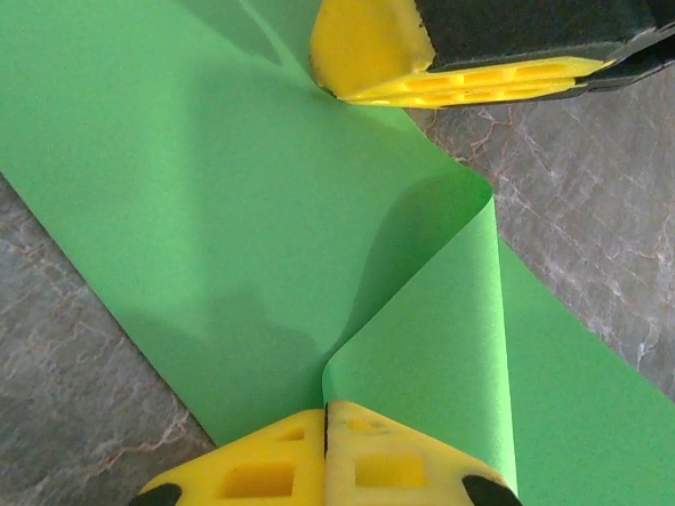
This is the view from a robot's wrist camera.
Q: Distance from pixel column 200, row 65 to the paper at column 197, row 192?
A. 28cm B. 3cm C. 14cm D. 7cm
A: B.
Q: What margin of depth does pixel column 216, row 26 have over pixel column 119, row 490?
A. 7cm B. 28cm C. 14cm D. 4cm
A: D.
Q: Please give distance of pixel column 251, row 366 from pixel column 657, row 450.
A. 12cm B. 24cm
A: A.
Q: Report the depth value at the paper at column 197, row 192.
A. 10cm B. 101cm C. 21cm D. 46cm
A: A.
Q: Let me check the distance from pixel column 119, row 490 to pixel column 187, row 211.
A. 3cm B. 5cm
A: B.
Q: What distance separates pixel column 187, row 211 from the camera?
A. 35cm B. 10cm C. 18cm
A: B.
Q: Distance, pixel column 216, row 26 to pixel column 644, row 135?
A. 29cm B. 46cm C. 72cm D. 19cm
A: D.
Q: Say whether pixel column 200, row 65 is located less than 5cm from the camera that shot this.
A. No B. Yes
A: A.
